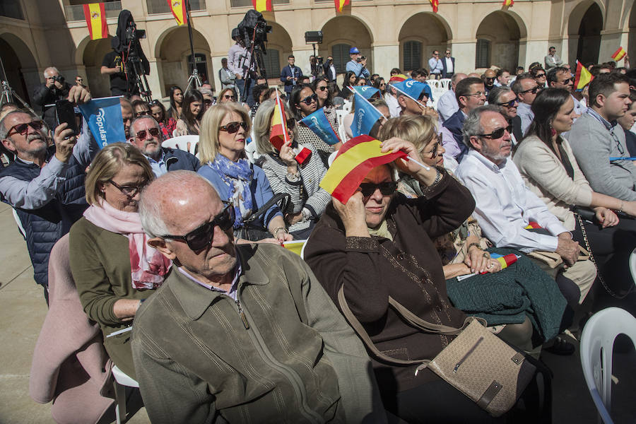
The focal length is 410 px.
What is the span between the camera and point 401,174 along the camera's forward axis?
8.69 ft

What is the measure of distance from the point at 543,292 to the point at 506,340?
16.5 inches

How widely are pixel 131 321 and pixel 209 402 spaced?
907 mm

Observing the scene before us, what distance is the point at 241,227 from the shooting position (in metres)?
3.00

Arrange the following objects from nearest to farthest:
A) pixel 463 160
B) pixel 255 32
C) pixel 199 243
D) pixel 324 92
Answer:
pixel 199 243 → pixel 463 160 → pixel 324 92 → pixel 255 32

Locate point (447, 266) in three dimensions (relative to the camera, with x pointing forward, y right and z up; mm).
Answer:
(2605, 832, -352)

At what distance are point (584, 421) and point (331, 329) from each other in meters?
1.74

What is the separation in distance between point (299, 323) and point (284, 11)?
1008 inches

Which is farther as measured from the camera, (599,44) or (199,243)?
(599,44)

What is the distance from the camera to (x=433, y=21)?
2792 cm

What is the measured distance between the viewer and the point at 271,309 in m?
1.76

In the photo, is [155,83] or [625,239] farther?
[155,83]

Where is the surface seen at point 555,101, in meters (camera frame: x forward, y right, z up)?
(3.58, 2.10, 0.97)

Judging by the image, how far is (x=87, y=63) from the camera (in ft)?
90.9

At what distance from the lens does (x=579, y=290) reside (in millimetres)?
2920

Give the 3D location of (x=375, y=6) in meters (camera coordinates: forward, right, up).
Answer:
(24.48, 3.47, 12.42)

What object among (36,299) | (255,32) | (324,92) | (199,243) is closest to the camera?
(199,243)

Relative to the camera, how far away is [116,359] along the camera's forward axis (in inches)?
90.4

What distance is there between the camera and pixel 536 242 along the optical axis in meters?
2.87

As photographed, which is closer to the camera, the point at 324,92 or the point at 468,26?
the point at 324,92

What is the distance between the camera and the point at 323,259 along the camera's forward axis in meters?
2.04

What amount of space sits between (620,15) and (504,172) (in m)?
25.9

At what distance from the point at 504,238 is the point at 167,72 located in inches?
1146
